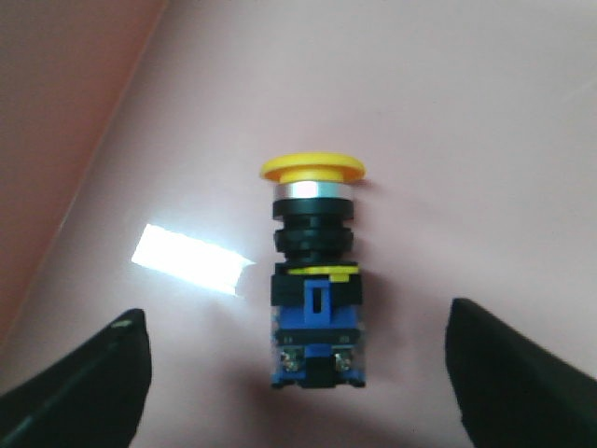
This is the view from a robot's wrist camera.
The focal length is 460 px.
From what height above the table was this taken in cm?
17.4

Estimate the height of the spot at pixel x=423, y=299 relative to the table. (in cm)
0.0

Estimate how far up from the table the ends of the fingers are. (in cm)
5.3

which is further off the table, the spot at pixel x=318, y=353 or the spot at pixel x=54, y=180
spot at pixel x=318, y=353

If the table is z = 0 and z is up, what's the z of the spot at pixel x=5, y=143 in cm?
2.8

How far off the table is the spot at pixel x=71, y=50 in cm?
2.1

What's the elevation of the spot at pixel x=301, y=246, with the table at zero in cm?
3.4

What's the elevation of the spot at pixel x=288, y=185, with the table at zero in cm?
3.3

